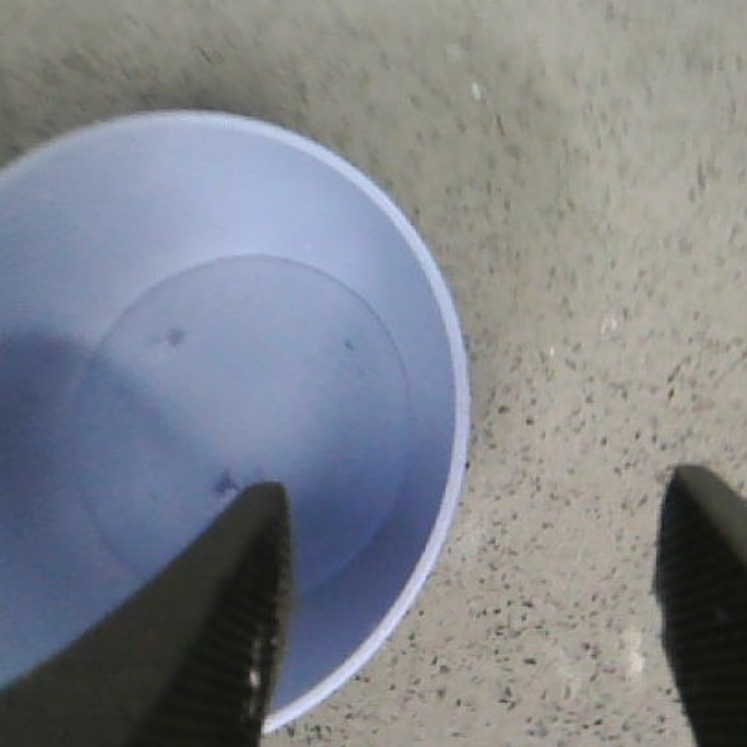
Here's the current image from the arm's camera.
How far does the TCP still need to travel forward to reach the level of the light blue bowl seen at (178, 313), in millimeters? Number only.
156
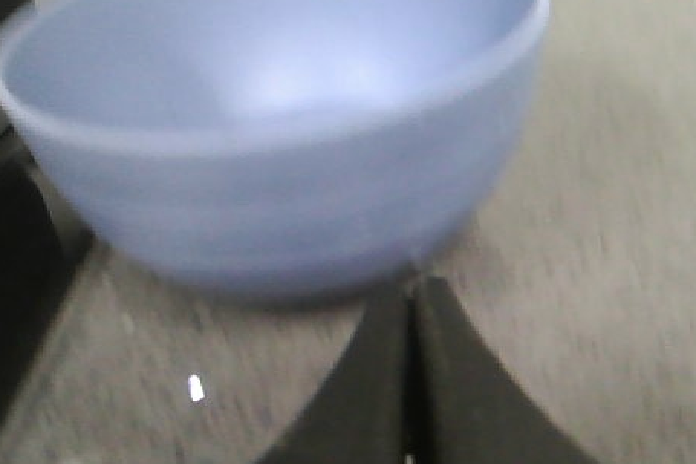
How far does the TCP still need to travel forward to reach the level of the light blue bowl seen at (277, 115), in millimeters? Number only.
161
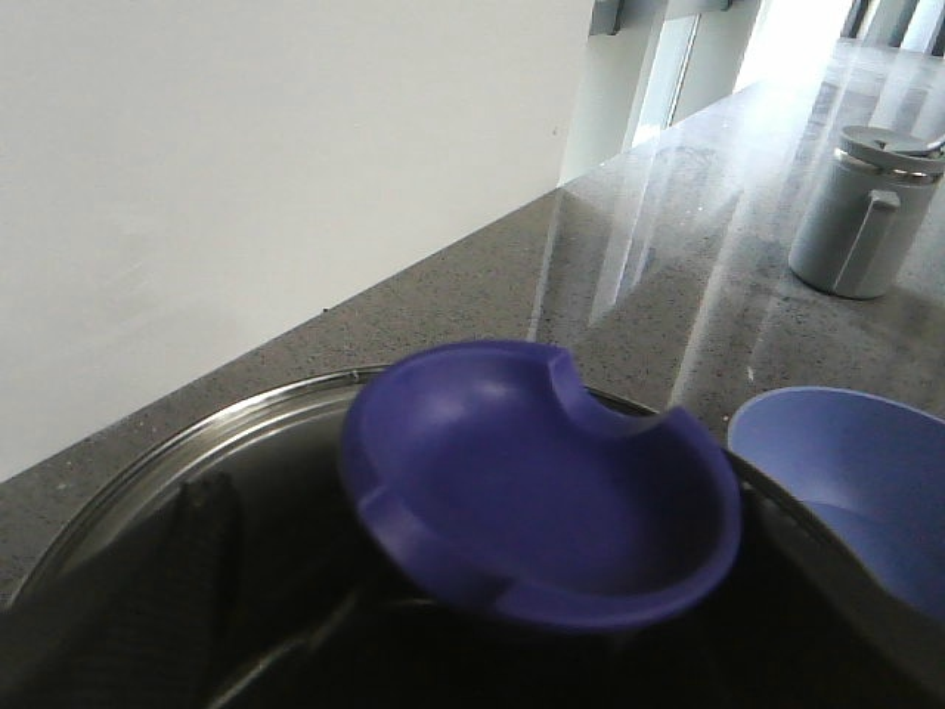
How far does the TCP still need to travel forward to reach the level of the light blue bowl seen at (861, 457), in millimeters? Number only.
223
